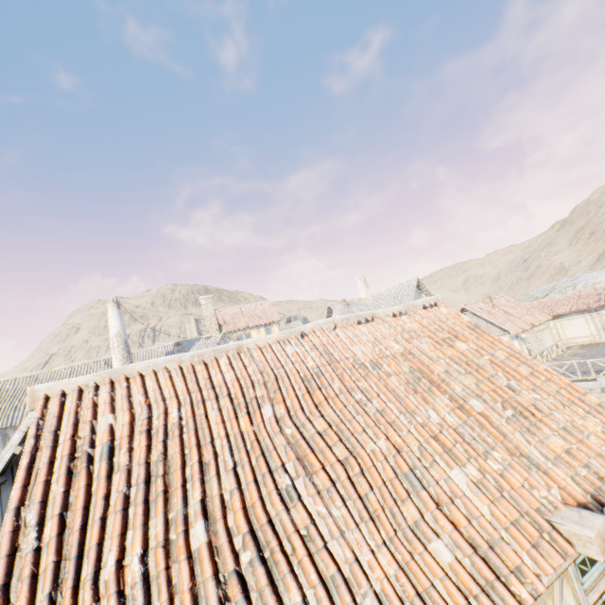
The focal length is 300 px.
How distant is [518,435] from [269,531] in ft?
11.7

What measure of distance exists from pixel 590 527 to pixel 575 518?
0.53 feet

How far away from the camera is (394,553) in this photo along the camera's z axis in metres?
2.92

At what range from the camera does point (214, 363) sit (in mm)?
4895

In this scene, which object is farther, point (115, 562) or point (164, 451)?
point (164, 451)

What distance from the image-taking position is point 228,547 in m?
2.83

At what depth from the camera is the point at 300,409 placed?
13.8 ft

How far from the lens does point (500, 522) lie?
3217mm

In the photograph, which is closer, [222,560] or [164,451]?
[222,560]

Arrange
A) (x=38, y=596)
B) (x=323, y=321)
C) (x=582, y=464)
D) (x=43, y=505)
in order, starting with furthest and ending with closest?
(x=323, y=321) > (x=582, y=464) > (x=43, y=505) > (x=38, y=596)

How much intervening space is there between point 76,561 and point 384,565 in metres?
2.76

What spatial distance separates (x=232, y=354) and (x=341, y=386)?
6.26ft

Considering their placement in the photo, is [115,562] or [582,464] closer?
[115,562]

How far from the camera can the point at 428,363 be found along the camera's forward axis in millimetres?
5309

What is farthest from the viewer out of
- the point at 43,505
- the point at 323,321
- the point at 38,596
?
the point at 323,321

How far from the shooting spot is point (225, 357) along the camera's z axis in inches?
197

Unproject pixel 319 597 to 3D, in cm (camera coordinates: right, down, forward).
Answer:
(14, 252, 258)

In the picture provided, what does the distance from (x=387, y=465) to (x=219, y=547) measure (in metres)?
1.98

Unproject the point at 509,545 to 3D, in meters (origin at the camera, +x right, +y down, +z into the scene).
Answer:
(2.09, 2.45, 3.05)

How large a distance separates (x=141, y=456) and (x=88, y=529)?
2.43ft

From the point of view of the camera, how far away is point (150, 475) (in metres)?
3.35

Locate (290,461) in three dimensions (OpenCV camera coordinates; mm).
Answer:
(-141, 1895, 3600)

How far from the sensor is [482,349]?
588 centimetres
